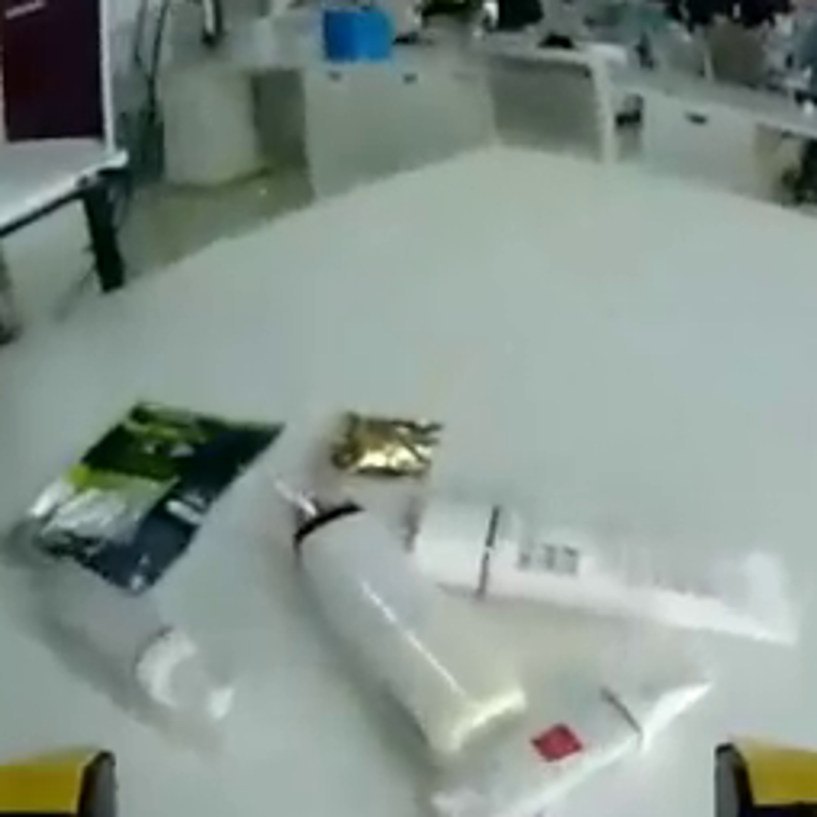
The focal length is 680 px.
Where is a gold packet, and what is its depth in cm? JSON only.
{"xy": [384, 448], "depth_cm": 41.0}
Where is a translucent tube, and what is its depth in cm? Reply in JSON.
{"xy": [384, 628], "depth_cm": 26.2}
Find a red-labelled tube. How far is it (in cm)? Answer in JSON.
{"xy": [558, 763], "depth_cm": 21.9}
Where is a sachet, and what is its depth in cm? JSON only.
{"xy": [139, 490], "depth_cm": 37.9}
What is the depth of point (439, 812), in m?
0.211
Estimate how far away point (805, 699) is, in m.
0.259
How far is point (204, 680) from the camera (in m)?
0.260
